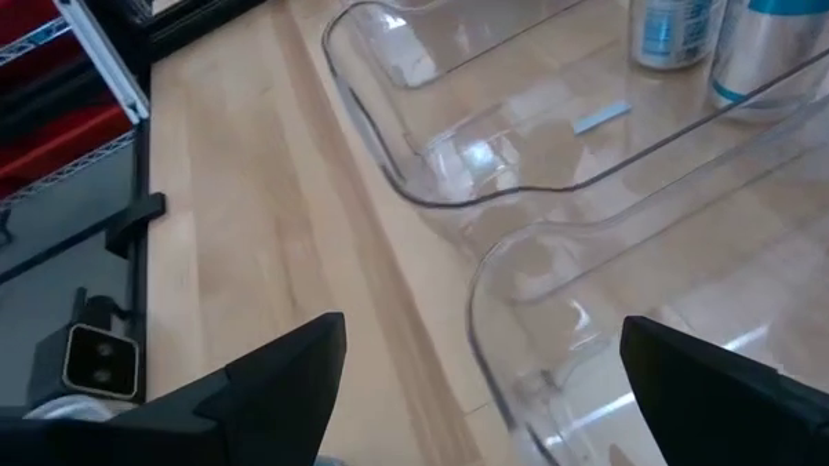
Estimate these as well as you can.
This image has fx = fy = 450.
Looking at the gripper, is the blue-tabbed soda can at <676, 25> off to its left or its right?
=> Right
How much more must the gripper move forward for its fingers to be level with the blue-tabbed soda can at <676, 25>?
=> Approximately 19.2 cm
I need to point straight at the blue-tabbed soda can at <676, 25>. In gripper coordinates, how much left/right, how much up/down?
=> 12.4 cm right, 8.7 cm up
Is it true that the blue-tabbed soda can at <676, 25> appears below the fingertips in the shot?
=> No
